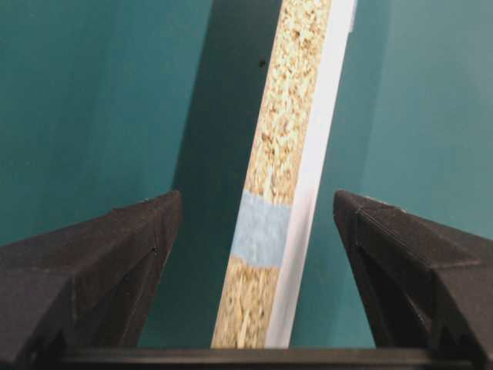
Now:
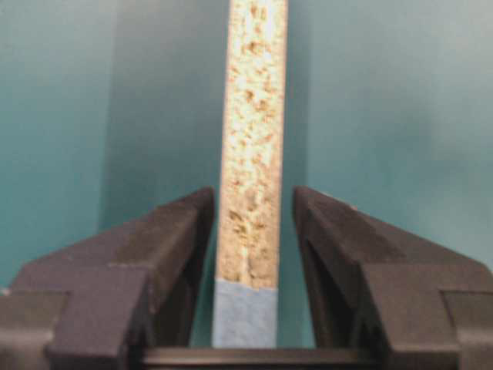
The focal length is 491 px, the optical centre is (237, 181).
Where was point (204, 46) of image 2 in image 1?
out of view
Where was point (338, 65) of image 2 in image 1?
out of view
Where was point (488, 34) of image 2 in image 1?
out of view
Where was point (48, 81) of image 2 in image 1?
out of view
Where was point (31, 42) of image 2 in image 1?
out of view
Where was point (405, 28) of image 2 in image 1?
out of view
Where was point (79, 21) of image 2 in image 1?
out of view
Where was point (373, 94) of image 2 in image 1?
out of view
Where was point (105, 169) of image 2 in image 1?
out of view
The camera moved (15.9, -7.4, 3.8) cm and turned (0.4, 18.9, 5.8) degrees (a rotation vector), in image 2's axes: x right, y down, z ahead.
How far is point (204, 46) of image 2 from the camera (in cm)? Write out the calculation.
Same point in image 1: out of view, so can't triangulate
Depth by eye ≈ 17.3 cm
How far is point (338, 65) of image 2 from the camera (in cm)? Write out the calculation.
Same point in image 1: out of view, so can't triangulate
Depth by eye ≈ 17.7 cm
